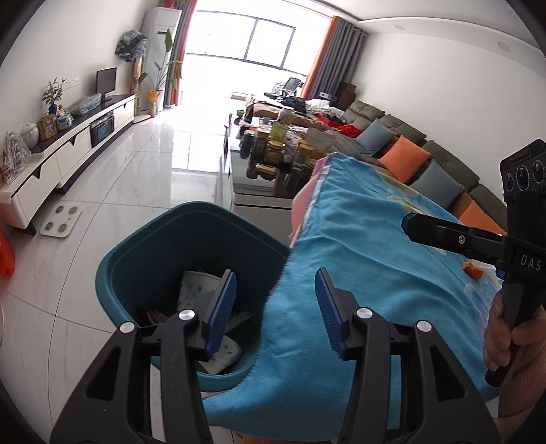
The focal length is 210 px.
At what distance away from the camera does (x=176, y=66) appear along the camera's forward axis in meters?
2.36

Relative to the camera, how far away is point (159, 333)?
0.06 meters

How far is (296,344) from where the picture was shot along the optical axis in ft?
0.40

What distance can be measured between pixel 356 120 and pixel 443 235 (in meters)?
2.93

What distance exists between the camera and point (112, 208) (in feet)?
3.36

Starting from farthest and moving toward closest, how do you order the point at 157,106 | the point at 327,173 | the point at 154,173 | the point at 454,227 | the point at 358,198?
1. the point at 157,106
2. the point at 154,173
3. the point at 327,173
4. the point at 358,198
5. the point at 454,227

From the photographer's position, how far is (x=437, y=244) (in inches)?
4.61

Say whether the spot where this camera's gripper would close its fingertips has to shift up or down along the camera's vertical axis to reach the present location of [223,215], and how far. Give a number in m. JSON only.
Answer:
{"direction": "up", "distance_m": 0.041}

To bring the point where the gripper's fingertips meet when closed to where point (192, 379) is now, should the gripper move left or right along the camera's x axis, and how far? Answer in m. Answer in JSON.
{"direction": "left", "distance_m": 0.025}

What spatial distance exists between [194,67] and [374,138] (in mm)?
4039

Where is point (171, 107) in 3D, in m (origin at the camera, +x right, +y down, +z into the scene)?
(-1.742, -1.880, 2.834)

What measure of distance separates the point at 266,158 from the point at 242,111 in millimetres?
791

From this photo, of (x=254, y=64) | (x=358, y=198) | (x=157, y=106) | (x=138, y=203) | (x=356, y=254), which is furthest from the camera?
(x=254, y=64)

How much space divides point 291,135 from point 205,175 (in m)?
0.82

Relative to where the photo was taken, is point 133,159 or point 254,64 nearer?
point 133,159

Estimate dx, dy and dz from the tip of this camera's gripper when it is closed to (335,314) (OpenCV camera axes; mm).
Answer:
(25, 4, -52)

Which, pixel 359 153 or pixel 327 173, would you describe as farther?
pixel 359 153

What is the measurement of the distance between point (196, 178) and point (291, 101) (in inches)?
76.31

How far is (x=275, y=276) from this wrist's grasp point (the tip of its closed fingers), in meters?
0.15

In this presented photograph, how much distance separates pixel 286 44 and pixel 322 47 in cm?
155.7

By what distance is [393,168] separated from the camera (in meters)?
1.75

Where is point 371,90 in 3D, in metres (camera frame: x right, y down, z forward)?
(1.550, -2.089, 2.658)

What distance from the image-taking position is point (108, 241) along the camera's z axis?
857 millimetres

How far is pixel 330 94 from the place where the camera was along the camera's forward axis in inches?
125.31

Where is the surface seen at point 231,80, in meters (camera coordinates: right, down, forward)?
(-0.986, -3.163, 3.938)

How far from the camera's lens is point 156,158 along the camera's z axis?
1.59 meters

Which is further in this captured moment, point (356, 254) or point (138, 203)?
point (138, 203)
